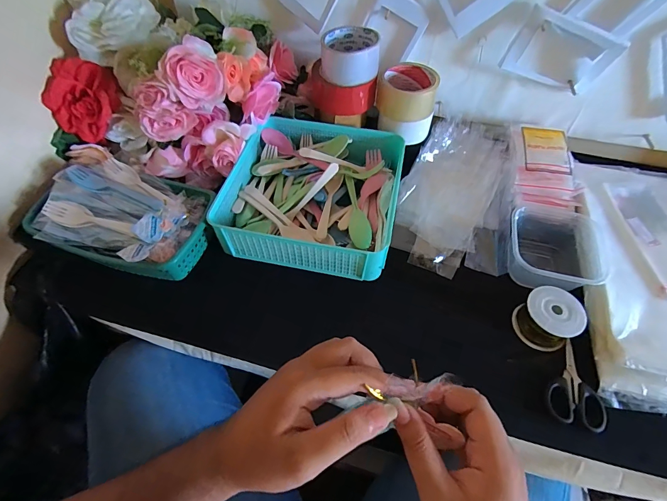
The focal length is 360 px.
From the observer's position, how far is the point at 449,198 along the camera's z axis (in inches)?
23.18

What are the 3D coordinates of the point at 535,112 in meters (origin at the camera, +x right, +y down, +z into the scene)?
(0.354, -0.240, 0.624)

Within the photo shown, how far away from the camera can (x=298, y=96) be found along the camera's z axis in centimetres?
62.9

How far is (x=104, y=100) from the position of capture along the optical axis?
0.525 meters

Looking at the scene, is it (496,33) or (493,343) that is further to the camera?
(496,33)

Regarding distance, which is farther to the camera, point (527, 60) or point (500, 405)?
point (527, 60)

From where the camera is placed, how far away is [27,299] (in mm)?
508

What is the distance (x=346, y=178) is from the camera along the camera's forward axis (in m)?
0.578

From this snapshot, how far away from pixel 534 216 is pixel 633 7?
30.3 cm

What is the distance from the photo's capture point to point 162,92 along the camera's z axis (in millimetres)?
475

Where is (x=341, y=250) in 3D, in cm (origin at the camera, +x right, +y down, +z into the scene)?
(1.0, 0.0, 47.0)

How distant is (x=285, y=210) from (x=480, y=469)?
412 mm

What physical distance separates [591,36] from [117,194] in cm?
71.0

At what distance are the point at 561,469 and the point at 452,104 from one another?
58.3 centimetres

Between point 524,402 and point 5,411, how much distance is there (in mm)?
696

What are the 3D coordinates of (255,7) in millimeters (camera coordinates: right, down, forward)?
(-138, -430, 636)

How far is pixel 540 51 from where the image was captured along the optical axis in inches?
21.77

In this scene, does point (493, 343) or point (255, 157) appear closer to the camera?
point (493, 343)

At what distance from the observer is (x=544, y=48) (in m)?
0.548

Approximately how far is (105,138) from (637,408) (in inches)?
32.28

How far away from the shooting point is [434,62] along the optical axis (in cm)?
61.8
